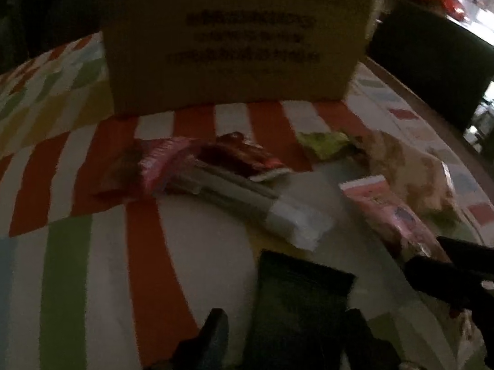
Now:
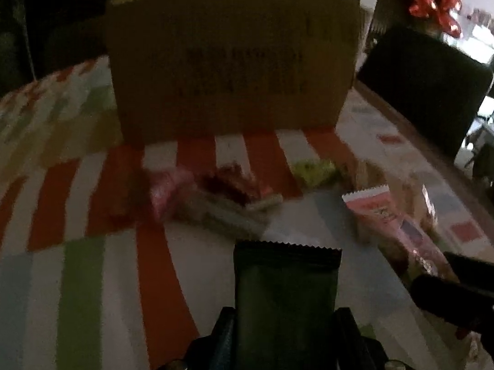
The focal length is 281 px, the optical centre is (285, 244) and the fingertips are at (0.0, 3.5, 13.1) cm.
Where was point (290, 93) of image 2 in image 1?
[297, 63]
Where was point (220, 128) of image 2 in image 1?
[221, 98]
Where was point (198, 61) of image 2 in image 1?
[198, 25]
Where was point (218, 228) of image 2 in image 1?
[218, 202]
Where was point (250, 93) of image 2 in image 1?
[255, 60]
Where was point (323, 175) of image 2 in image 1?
[335, 147]
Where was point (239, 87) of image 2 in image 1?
[242, 53]
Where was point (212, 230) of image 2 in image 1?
[212, 204]
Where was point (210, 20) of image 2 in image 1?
out of view
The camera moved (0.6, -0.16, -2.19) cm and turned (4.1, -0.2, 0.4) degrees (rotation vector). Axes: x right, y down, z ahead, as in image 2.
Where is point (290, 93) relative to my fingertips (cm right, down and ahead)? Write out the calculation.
Same point in image 1: (297, 63)
Lens distortion: too large to triangulate
Depth by eye: about 24.6 cm
Right of the camera: about 0.6 cm
Down from the camera: about -14.7 cm
From the fingertips = (right, down, depth) - fingertips = (0.6, -14.7, 24.6) - (0.0, 3.5, 13.1) = (0.6, -18.2, 11.5) cm
Would the fingertips close on that exact spot? no
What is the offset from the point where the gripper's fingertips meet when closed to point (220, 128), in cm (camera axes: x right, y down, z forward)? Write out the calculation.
Same point in image 1: (221, 98)
Lens distortion: too large to triangulate
Depth by eye: about 25.9 cm
Right of the camera: about -6.5 cm
Down from the camera: about -11.6 cm
From the fingertips = (right, down, depth) - fingertips = (-6.5, -11.6, 25.9) - (0.0, 3.5, 13.1) = (-6.5, -15.1, 12.8) cm
Would the fingertips close on that exact spot? no
